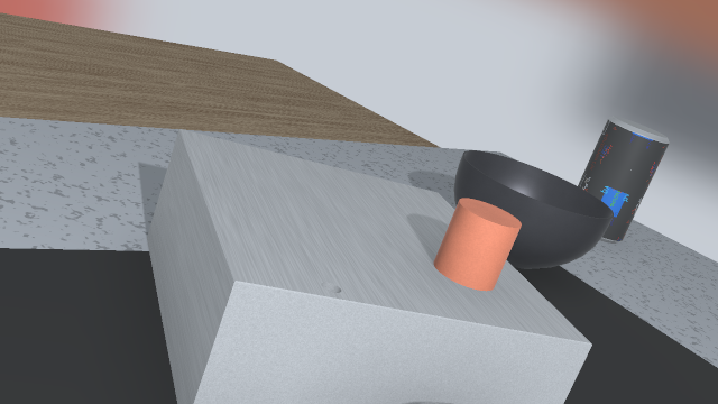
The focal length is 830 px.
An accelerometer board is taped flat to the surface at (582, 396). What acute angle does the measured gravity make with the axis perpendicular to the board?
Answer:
around 0 deg
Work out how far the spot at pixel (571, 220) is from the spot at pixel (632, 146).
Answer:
around 250 millimeters
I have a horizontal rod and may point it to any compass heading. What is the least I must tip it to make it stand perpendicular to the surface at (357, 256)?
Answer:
around 90 deg
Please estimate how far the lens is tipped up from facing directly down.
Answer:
around 73 deg
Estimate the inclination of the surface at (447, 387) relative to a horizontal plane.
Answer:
around 90 deg
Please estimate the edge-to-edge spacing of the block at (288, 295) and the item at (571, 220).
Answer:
around 113 millimeters
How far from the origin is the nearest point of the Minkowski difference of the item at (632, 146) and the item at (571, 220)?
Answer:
around 134 millimeters
